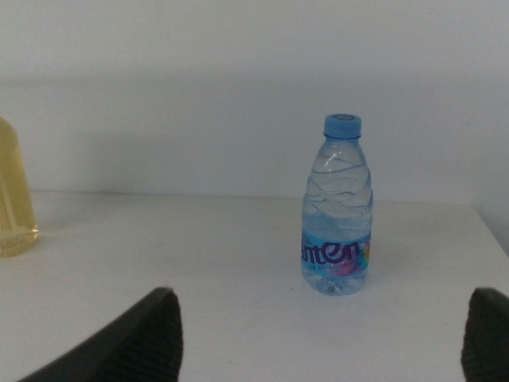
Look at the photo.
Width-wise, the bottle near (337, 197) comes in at 6.3 cm.
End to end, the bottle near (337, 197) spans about 16.8 cm.
